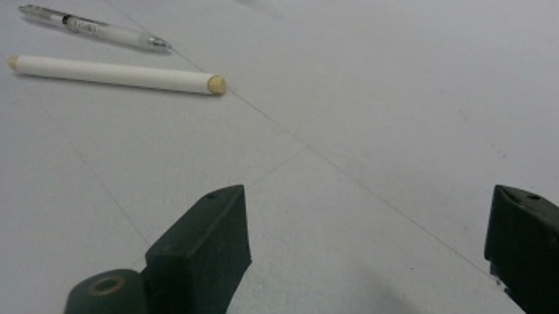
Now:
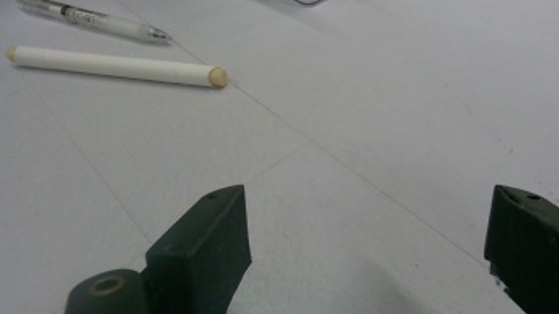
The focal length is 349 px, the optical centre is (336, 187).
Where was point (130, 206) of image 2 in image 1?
[129, 211]
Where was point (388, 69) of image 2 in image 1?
[384, 76]
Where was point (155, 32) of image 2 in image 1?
[155, 41]
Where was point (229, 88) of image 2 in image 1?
[227, 95]
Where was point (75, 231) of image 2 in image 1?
[76, 237]
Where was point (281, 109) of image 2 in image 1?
[279, 115]
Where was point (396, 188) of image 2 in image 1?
[392, 193]
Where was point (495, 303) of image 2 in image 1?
[489, 305]
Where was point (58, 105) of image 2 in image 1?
[59, 113]
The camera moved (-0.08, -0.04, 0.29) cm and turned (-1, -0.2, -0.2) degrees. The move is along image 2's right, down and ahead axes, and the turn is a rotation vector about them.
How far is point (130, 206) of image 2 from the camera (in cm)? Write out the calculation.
Match in image 1: (129, 211)
Lens distortion: small
Corrected for the turn = (129, 211) rotated by (1, 0.2, 0.2) degrees = (131, 204)
Disparity in y = 204 − 206 = -2 px, too small to triangulate
Estimated depth ≈ 16.3 cm
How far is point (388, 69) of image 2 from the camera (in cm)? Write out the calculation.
Match in image 1: (384, 76)
Lens distortion: small
Corrected for the turn = (384, 76) rotated by (1, 0.2, 0.2) degrees = (386, 69)
Disparity in x = 386 − 388 = -2 px, too small to triangulate
Estimated depth ≈ 23.3 cm
